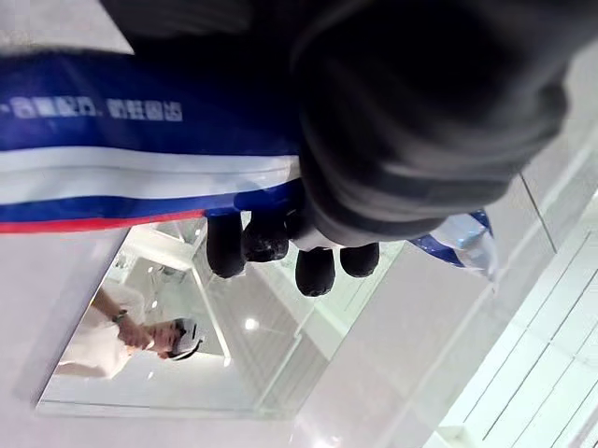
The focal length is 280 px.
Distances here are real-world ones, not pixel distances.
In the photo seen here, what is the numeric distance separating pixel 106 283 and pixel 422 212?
50.9 cm

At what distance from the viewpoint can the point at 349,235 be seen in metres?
0.095

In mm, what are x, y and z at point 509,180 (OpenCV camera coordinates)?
(53, -14, 73)

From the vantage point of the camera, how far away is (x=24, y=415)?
0.460m

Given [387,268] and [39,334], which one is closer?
[39,334]

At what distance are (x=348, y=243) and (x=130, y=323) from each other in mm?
519

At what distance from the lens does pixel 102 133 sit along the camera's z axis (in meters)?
0.060

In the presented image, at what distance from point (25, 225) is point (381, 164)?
0.091m

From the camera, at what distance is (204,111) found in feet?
0.228

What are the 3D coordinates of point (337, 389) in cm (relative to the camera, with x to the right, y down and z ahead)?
(9.2, 46.0, 83.2)

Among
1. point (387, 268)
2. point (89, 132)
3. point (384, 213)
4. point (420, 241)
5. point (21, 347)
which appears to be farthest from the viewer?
point (387, 268)

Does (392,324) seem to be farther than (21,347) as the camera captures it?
Yes

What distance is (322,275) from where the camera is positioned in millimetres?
139

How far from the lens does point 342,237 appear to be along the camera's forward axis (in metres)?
0.098

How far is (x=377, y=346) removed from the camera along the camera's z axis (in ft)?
2.703

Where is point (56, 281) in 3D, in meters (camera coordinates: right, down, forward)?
(-0.363, 0.070, 0.412)

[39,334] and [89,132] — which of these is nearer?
[89,132]

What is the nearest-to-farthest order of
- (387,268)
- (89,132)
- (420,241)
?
(89,132)
(420,241)
(387,268)

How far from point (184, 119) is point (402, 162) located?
52 millimetres

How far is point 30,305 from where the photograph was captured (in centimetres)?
40.7

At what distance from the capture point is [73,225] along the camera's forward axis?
0.082 meters

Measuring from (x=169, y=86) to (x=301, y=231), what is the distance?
64 millimetres

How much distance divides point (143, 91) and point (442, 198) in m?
0.074
